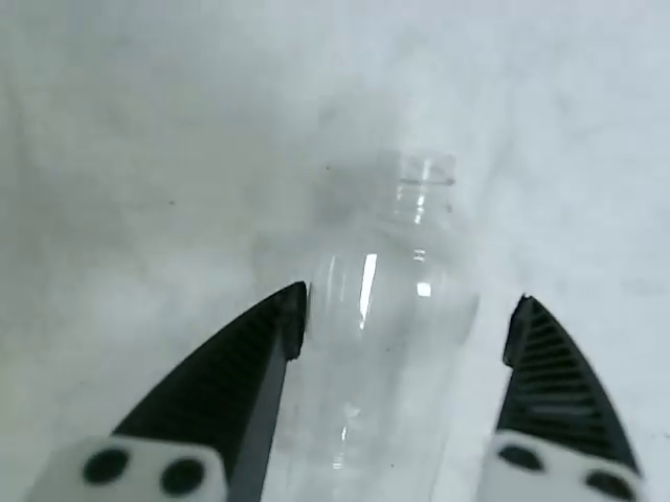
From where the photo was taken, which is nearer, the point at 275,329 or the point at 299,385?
the point at 275,329

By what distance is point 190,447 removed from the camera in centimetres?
7.5

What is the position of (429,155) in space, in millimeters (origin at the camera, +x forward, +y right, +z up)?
(148, 26, 30)

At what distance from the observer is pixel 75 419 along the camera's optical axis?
165mm

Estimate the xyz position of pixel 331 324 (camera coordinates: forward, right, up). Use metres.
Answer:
(0.155, -0.005, -0.024)

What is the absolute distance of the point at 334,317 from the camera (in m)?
0.155

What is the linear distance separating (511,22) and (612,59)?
32 millimetres

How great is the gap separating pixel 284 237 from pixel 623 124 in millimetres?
111

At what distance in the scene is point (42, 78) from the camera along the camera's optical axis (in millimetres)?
138

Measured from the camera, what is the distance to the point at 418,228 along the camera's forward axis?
15.3 cm

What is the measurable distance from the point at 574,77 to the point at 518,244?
0.053 meters

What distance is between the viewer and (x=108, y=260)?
15.2 centimetres

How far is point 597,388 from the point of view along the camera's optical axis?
0.309 feet

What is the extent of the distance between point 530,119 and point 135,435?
5.27 inches

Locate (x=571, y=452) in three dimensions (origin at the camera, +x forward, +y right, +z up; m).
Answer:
(0.078, 0.037, -0.033)

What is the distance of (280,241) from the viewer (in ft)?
0.502

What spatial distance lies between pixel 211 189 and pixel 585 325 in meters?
0.131

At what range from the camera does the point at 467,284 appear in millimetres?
158

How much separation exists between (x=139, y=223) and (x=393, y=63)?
0.093 metres
